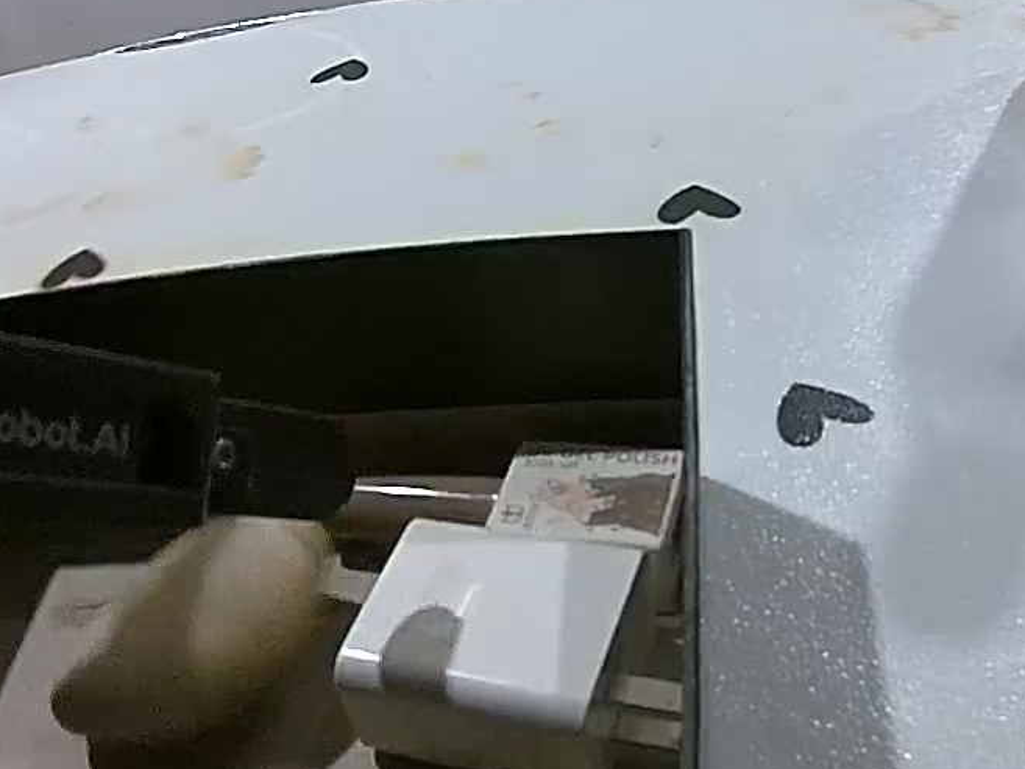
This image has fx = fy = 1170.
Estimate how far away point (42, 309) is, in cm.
24.3
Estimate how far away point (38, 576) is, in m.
0.267
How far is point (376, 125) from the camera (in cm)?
44.2
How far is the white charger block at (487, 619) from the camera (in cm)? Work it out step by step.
Real size: about 4.6 cm
Opposite edges: (463, 765), (503, 532)
Apparent size = sqrt((503 - 463)^2 + (765 - 532)^2) = 236 px
Distance = focal length * real size / apparent size = 1170 * 4.6 / 236 = 22.8 cm
